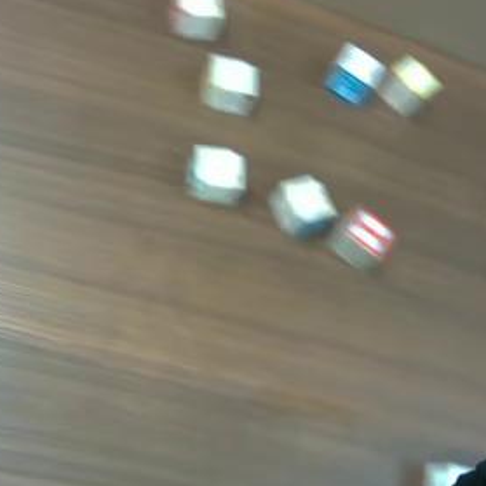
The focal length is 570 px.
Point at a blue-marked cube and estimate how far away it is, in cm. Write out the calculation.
Pixel: (357, 72)
Endpoints: (342, 96), (367, 54)
Size in pixels = √((367 - 342)² + (96 - 54)²) = 49 px
Real size ≈ 4.1 cm
Depth = focal length · real size / size in pixels = 570 · 4.1 / 49 = 47.7 cm
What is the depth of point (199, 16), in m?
0.467
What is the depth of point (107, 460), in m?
0.370
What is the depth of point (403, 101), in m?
0.519
